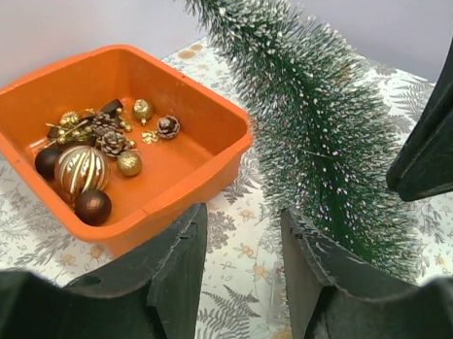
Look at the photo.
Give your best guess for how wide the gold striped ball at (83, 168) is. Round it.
My estimate is 7 cm.
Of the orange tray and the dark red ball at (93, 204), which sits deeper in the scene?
I'd go with the orange tray.
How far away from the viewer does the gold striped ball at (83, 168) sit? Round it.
53 cm from the camera.
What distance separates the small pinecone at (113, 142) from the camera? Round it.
The depth is 60 cm.
